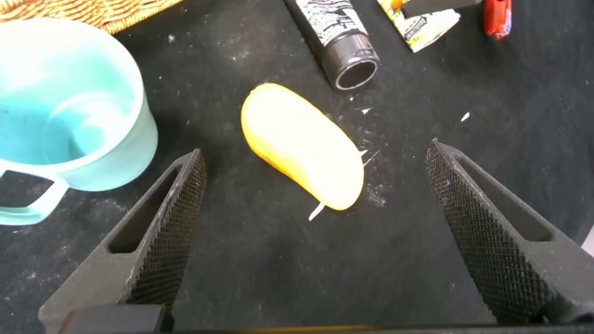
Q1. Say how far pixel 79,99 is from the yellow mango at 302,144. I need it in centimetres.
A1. 16.1

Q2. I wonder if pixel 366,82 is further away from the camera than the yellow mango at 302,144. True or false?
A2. true

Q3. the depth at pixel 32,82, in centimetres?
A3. 17.1

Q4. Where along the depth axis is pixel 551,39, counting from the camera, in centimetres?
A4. 41.7

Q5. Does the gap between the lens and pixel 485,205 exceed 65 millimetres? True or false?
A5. true

